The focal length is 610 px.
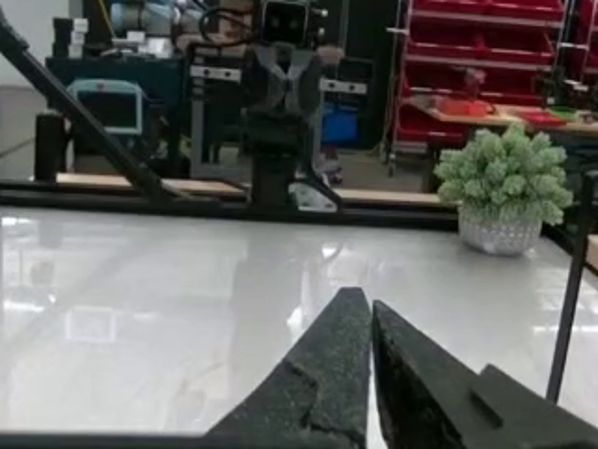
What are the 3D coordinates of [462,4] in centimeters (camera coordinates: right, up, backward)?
(94.3, 126.4, -344.2)

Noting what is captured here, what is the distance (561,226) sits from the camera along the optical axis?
30.15 inches

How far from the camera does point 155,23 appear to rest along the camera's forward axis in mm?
2377

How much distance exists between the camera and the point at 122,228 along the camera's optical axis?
0.70 metres

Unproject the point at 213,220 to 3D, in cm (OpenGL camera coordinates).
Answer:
(-10.5, 0.5, -74.6)

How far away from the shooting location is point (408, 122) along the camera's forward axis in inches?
135.76

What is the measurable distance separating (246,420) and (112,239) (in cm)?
63.4

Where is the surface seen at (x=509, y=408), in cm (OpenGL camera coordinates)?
(2.2, -2.0, -6.5)

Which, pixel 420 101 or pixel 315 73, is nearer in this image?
pixel 315 73

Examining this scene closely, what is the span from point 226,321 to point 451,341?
0.19 metres

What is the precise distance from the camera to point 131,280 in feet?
1.87

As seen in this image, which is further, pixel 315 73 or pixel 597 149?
pixel 597 149

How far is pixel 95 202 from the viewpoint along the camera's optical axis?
74.1cm

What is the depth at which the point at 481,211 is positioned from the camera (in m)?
0.67

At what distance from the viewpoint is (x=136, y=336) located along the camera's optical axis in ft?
1.56

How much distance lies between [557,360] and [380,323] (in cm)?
28.9

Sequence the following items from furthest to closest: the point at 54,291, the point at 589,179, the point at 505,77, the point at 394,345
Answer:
the point at 505,77 → the point at 54,291 → the point at 589,179 → the point at 394,345

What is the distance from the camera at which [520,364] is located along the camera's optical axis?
0.48 metres

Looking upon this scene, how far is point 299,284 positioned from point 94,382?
0.23 m

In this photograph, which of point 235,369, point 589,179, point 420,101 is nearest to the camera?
point 589,179

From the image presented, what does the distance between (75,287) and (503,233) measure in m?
0.45

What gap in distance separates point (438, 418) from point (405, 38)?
359.0 centimetres

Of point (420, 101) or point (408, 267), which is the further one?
point (420, 101)
